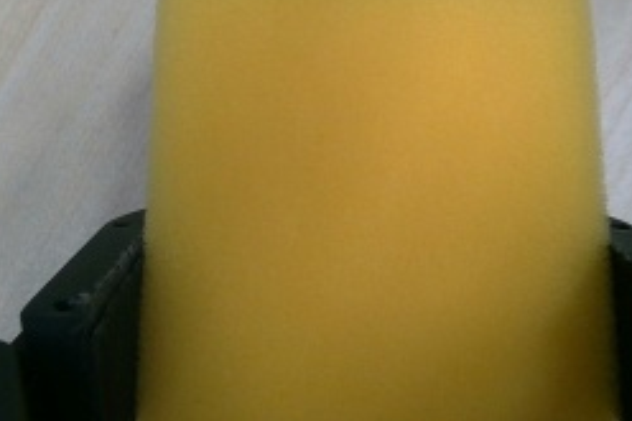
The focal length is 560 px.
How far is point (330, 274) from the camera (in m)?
0.076
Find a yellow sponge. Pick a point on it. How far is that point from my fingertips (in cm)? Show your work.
Where the fingertips would meet: at (360, 241), depth ≈ 11.4 cm
Yellow sponge: at (378, 373), depth ≈ 7.4 cm
Ahead = object depth − fingertip depth = 7.4 − 11.4 = -4.0 cm
Right of the fingertips ≈ -0.1 cm
Down from the fingertips ≈ 1.5 cm
Distance = √(ahead² + right² + down²) = √((-4.0)² + (-0.1)² + 1.5²) = 4.3 cm
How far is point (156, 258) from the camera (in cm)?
8.0
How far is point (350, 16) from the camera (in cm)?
8.1
